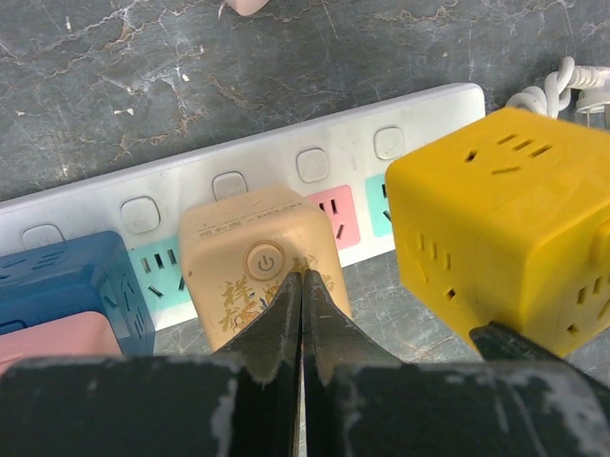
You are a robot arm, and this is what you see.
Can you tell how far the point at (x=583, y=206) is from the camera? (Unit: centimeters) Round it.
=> 10 cm
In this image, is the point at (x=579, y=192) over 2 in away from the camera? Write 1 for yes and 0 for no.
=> 1
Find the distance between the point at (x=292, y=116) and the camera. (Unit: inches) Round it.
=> 9 in
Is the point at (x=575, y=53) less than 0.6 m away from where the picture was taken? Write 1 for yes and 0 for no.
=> 1
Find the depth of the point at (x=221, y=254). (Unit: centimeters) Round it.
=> 14 cm
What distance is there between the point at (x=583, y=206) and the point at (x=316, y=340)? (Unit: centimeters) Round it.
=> 7 cm
